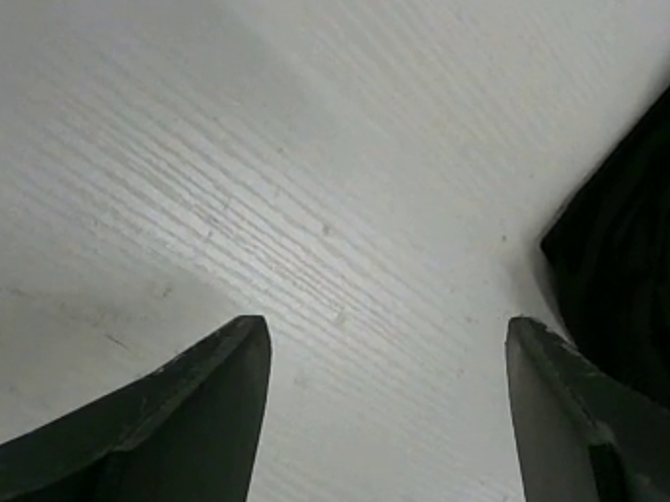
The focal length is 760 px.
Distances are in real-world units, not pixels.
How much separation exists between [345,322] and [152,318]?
5.4cm

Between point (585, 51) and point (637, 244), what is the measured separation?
2.76 inches

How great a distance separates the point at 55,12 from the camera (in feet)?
0.555

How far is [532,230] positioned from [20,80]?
16.0cm

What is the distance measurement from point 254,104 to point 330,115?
0.022 m

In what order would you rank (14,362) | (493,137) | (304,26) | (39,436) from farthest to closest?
1. (493,137)
2. (304,26)
3. (14,362)
4. (39,436)

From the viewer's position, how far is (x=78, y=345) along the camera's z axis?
0.177 m

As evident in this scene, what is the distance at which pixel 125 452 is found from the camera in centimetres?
8.4

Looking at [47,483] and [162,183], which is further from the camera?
[162,183]

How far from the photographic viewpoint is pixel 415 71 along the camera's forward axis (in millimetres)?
221

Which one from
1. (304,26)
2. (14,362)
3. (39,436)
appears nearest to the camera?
(39,436)

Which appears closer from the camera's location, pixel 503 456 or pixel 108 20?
pixel 108 20

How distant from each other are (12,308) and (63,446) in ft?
0.296

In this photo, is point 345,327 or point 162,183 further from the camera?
point 345,327

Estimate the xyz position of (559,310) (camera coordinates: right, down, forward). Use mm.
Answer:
(79, 21, 259)

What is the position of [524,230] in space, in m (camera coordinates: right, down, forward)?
(0.063, -0.007, 0.249)

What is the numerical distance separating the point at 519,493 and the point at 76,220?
17.1 centimetres

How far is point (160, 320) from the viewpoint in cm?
18.6

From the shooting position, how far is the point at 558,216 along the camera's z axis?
0.842 feet

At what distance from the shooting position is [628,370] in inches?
9.82

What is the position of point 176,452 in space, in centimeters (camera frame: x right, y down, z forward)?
(-2.0, 2.5, 9.8)

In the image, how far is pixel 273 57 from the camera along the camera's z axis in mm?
197

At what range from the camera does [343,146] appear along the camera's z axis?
0.688 ft
